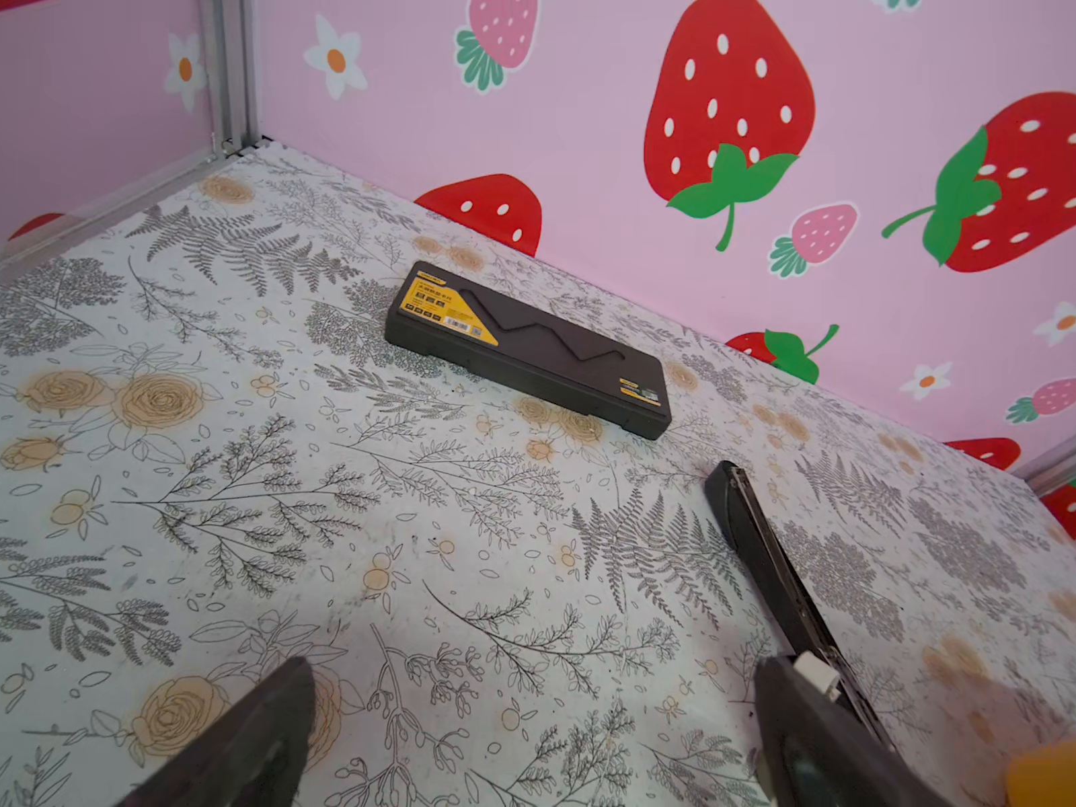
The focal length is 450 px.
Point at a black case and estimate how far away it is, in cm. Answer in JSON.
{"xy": [549, 357], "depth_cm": 38.1}
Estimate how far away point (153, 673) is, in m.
0.183
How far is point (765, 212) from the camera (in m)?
0.524
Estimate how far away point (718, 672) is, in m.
0.280
